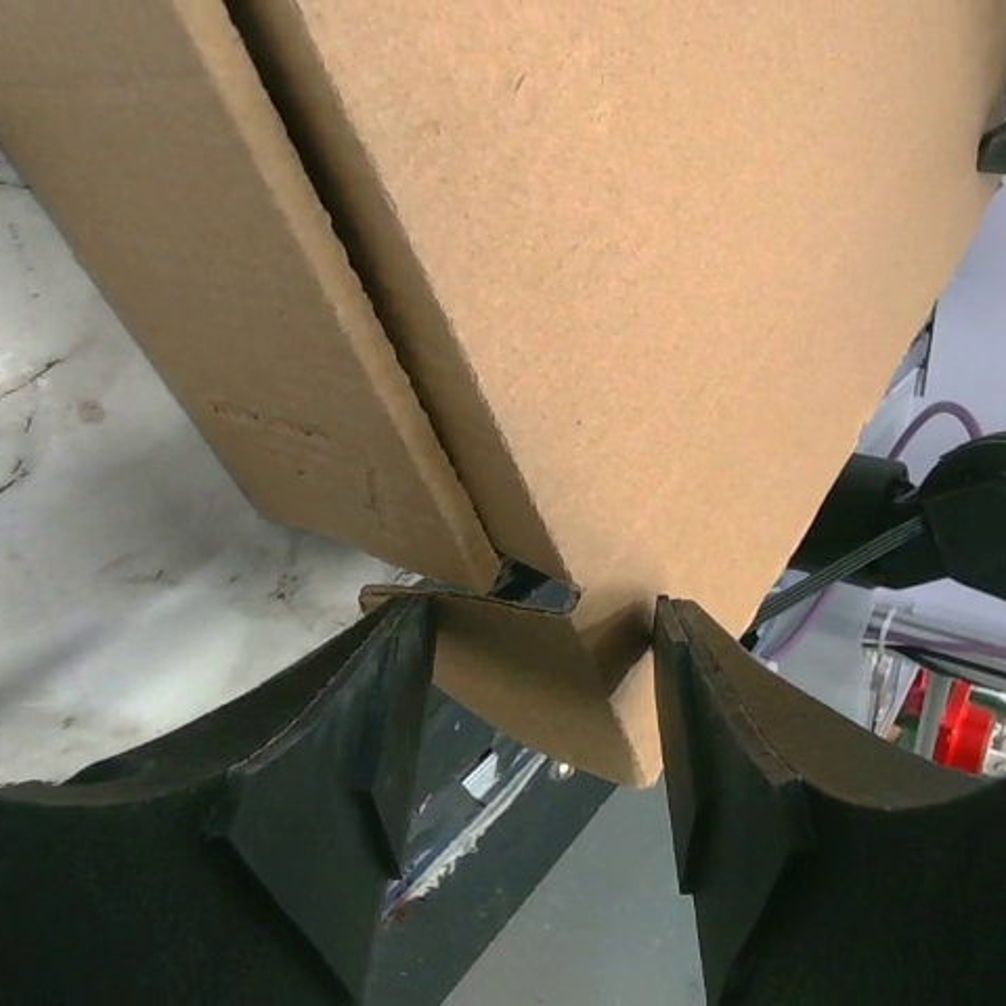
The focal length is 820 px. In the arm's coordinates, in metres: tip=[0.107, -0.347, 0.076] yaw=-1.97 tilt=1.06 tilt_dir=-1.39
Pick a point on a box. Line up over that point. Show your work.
Box: at (556, 288)
Where the gripper would land: (542, 617)
Error right in the picture ≈ -0.009 m
Error up in the picture ≈ 0.059 m
Picture right, in the arm's axes = (cos(yaw), sin(yaw)) = (cos(-1.97), sin(-1.97)) = (-0.389, -0.921)
Picture up, in the arm's axes = (-sin(yaw), cos(yaw)) = (0.921, -0.389)
Move = error right × picture right + error up × picture up = -0.009 × (-0.389, -0.921) + 0.059 × (0.921, -0.389) = (0.058, -0.015) m
Target = tip + move = (0.107, -0.347) + (0.058, -0.015) = (0.165, -0.362) m
Length of the move = √(0.058² + (-0.015)²) = 0.060 m
Lined up before the move (within 0.02 m)? 0.060 ≥ 0.02, so no
